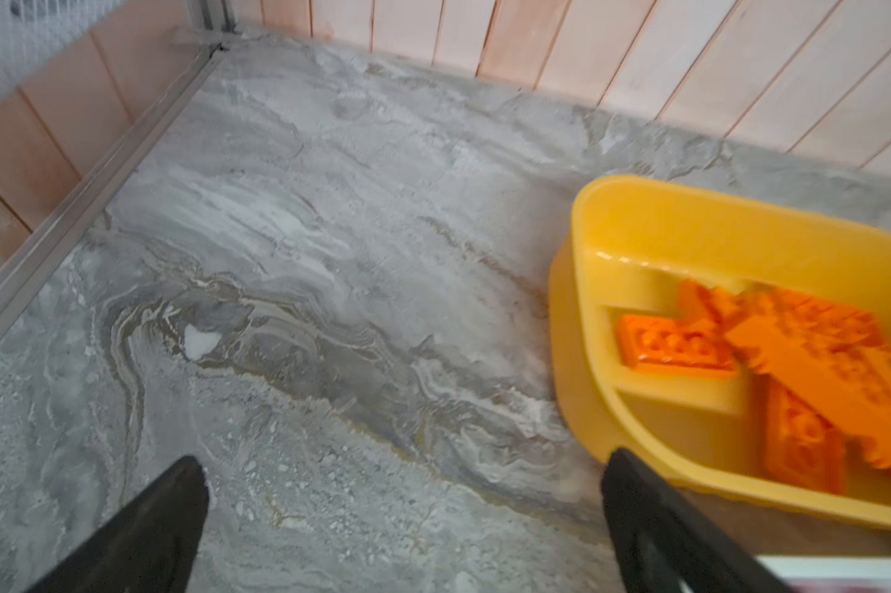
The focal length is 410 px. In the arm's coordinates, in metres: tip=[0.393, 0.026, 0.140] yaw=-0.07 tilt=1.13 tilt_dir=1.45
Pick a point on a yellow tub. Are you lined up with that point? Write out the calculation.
Yellow tub: pixel (576, 308)
Where the gripper would land if lowered straight down: (371, 529)
Gap right in the image: about 0.095 m
Gap up in the image: about 0.081 m
Image right, in the arm's axes = (cos(yaw), sin(yaw)) = (cos(-0.07), sin(-0.07)) = (0.998, -0.070)
Image up, in the arm's axes = (-sin(yaw), cos(yaw)) = (0.070, 0.998)
Move = gap right * image right + gap up * image up = 0.095 * (0.998, -0.070) + 0.081 * (0.070, 0.998) = (0.100, 0.074) m
Goal = tip + move = (0.393, 0.026) + (0.100, 0.074) = (0.493, 0.100) m
Length of the move = sqrt(0.100^2 + 0.074^2) = 0.124 m
Lined up (within 0.02 m)? 0.124 >= 0.02, so no
